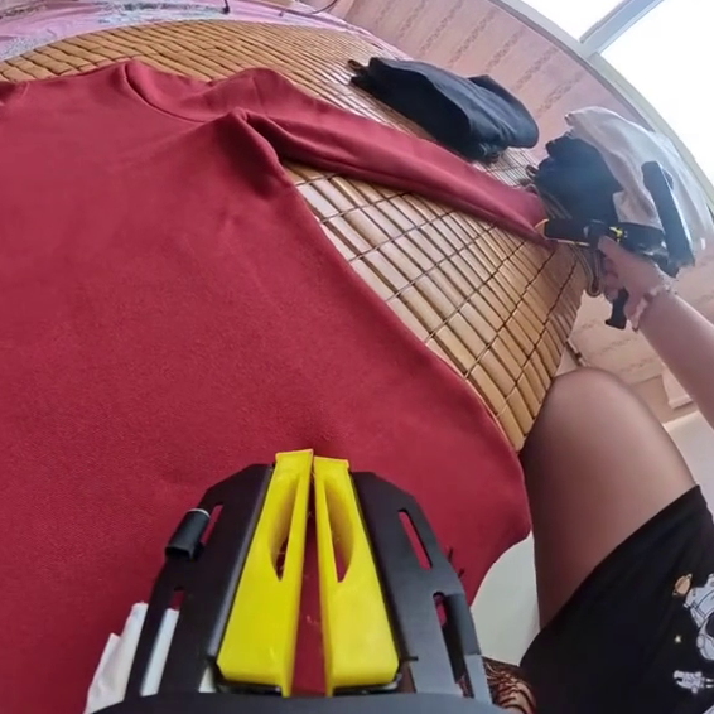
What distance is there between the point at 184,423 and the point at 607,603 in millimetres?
310

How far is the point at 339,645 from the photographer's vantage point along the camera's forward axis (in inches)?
2.06

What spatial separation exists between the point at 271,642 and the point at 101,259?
0.204 metres

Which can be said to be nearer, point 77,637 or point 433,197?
point 77,637

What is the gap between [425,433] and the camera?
20.4 cm

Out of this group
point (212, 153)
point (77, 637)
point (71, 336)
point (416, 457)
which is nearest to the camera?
point (77, 637)

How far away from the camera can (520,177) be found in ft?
2.003

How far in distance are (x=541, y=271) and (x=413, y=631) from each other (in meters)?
0.478

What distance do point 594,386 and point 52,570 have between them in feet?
1.451

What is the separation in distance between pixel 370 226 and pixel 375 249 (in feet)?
0.090

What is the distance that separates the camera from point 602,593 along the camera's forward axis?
7.59 inches

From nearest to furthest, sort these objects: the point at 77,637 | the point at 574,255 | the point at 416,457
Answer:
the point at 77,637
the point at 416,457
the point at 574,255

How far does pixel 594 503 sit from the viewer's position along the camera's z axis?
0.801 ft

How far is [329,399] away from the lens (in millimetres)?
185

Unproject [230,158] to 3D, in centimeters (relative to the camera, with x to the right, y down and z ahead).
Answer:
(-8.7, -15.2, 23.9)

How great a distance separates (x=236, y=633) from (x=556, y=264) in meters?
0.572

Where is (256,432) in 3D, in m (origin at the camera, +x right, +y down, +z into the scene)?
(-0.047, 0.034, 0.159)

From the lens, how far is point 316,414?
0.178m

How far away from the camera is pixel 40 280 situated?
14.4 centimetres

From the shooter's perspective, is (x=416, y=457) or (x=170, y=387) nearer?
(x=170, y=387)

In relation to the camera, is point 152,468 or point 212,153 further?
point 212,153

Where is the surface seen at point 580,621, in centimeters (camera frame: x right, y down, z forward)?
(18.2, 18.6, 19.1)

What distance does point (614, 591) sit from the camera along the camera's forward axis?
0.187 metres
